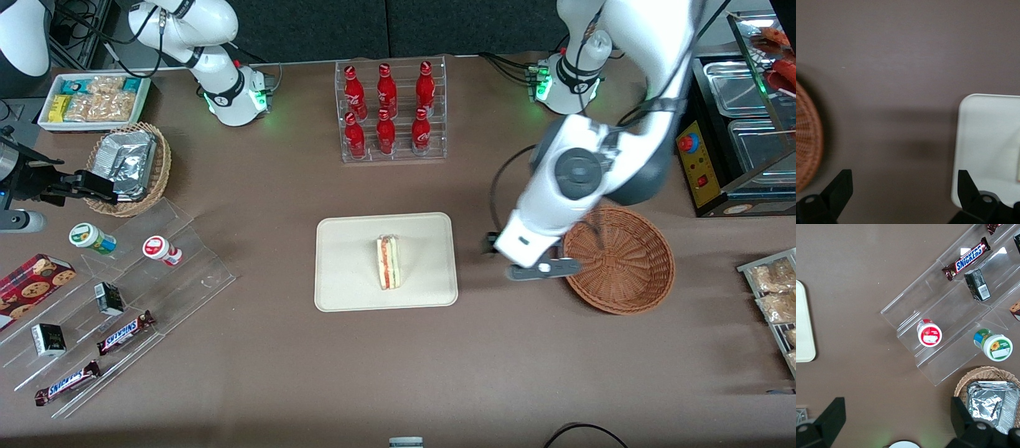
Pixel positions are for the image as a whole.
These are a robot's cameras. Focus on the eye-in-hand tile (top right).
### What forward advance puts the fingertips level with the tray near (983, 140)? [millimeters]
around 228 mm

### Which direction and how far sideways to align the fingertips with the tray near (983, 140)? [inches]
right: 6.0 in

